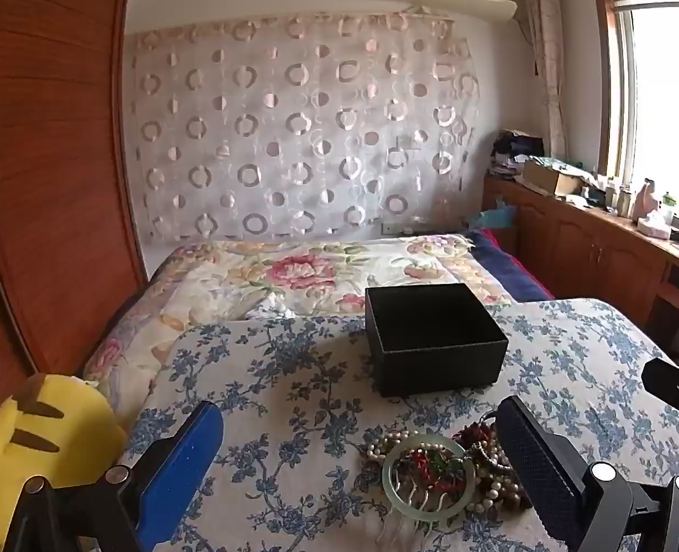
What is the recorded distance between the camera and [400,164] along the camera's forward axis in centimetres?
212.1

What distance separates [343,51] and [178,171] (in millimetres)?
1271

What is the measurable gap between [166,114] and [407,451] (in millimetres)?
2263

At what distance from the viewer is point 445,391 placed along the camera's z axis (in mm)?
315

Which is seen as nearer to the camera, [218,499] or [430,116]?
[218,499]

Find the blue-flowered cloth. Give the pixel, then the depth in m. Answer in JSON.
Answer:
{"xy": [272, 372], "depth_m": 0.353}

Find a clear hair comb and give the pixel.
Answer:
(405, 529)

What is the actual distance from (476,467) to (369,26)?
229.9 centimetres

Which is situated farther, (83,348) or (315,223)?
(315,223)

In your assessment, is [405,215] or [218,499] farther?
[405,215]

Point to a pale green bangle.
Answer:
(429, 477)

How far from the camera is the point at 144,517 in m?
0.05

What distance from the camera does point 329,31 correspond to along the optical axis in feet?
5.64

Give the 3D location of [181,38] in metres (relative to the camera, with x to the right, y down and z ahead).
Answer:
(-1.015, -1.517, 1.592)

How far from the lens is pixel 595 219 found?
1.25 m

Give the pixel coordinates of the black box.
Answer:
(435, 342)

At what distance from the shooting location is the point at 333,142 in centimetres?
202.9

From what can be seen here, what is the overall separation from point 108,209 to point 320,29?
162.1 centimetres

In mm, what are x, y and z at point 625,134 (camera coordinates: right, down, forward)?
(1691, -916, 1374)

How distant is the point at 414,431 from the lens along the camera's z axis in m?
0.27

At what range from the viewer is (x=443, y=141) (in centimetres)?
206.6
